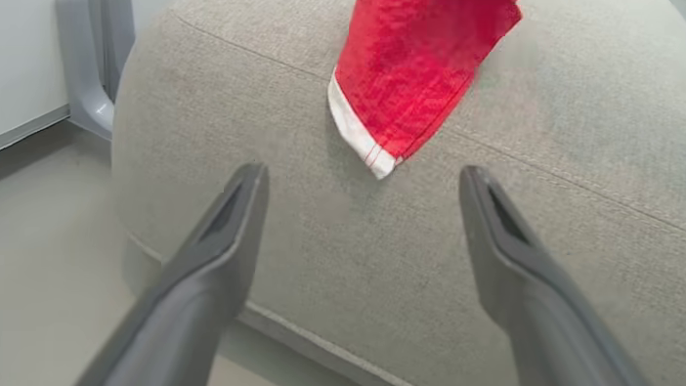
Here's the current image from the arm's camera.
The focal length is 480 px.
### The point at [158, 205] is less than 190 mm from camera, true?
nope

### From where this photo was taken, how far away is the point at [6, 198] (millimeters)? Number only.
592

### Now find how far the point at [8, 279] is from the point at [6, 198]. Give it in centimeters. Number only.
13.0

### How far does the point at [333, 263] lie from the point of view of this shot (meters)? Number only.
0.354

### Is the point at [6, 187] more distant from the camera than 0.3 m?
yep

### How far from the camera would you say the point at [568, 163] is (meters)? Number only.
0.299

